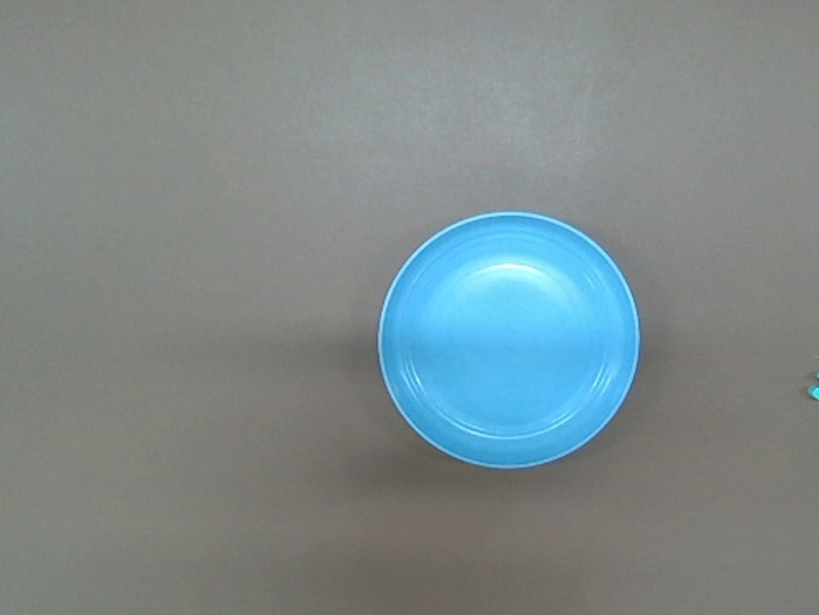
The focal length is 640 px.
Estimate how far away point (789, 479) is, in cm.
54.3
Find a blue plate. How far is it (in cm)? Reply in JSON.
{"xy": [509, 330], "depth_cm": 50.4}
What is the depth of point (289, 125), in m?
0.468
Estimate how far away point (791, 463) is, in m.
0.539
